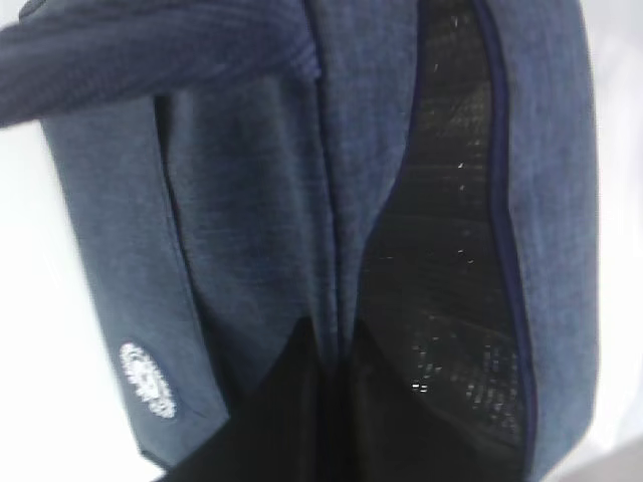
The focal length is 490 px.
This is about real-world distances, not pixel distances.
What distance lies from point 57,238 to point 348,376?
208 mm

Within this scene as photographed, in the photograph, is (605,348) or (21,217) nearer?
(21,217)

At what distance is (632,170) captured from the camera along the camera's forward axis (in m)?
0.50

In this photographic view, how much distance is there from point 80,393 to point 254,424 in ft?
0.73

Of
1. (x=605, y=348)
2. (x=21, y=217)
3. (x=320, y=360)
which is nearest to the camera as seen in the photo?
(x=320, y=360)

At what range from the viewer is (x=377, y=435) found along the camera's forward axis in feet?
0.23

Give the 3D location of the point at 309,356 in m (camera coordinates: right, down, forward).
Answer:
(-0.002, 0.026, 0.096)

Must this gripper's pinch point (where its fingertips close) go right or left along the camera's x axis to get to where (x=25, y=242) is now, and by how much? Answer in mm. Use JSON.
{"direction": "left", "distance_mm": 145}

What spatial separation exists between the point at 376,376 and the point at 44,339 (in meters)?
0.22

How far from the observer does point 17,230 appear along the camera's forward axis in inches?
9.39

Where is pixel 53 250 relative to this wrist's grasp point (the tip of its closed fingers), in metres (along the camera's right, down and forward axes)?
(-0.135, -0.019, 0.126)

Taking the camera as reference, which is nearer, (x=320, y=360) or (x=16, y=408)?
(x=320, y=360)

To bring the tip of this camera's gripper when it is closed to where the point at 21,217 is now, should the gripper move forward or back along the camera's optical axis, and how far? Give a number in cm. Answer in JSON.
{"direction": "forward", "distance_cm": 11.8}

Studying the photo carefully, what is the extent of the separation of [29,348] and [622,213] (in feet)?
1.69

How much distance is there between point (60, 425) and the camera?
25.5 cm

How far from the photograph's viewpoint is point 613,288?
49.8cm

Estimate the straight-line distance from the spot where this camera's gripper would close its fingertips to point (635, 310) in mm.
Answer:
521

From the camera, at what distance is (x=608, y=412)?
509 mm

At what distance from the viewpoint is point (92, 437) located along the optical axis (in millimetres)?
263

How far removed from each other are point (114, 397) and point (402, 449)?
0.788 ft

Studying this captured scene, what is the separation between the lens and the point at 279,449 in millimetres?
68

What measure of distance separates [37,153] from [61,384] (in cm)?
11.6

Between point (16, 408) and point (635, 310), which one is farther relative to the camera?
point (635, 310)

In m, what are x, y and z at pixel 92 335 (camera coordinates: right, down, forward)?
(-0.119, 0.058, 0.259)

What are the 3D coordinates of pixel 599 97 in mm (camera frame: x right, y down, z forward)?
(262, -120, 470)

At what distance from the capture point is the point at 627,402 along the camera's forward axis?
526mm

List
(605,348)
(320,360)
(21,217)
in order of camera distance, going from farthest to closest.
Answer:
(605,348) > (21,217) > (320,360)
